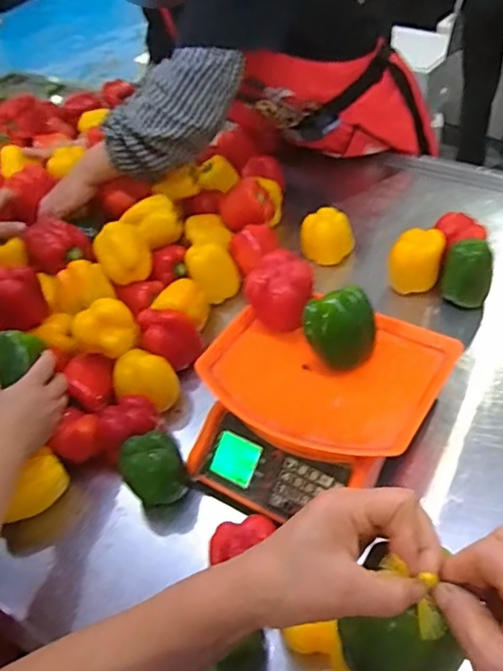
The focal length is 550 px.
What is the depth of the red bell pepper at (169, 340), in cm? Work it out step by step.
Opposite edges: (138, 315), (199, 355)
Physical size: about 11.1 cm
Size in the image = sqrt((199 - 138)^2 + (355 - 315)^2) = 73 px
Depth = focal length * physical size / size in the image = 550 * 11.1 / 73 = 83.6 cm
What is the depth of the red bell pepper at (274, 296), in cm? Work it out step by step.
Opposite edges: (279, 249), (279, 333)
Physical size: about 10.7 cm
Size in the image = 333 - 249 = 84 px
Depth = focal length * physical size / size in the image = 550 * 10.7 / 84 = 70.1 cm
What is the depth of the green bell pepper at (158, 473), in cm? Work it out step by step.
Opposite edges: (139, 435), (165, 506)
Physical size: about 9.7 cm
Size in the image = sqrt((165 - 139)^2 + (506 - 435)^2) = 76 px
Depth = focal length * physical size / size in the image = 550 * 9.7 / 76 = 70.2 cm
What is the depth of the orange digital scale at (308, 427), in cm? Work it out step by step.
Opposite edges: (195, 364), (457, 364)
Physical size: about 33.5 cm
Size in the image = 457 - 195 = 262 px
Depth = focal length * physical size / size in the image = 550 * 33.5 / 262 = 70.3 cm
